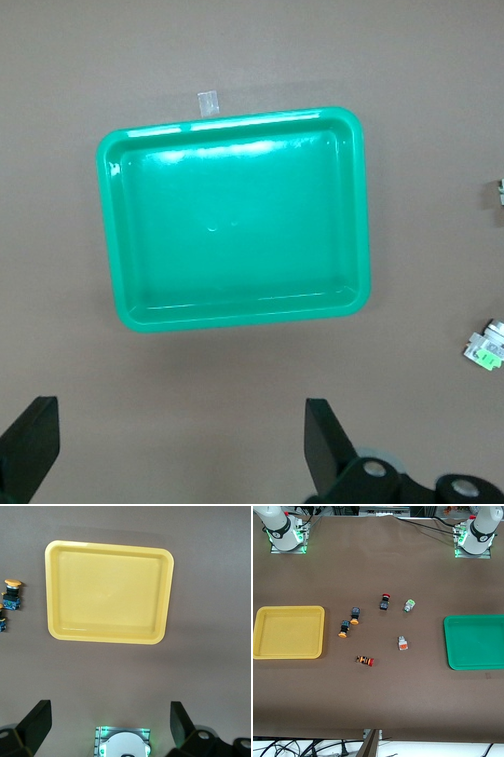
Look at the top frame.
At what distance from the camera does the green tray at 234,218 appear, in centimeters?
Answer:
56.3 cm
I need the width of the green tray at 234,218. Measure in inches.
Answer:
13.2 in
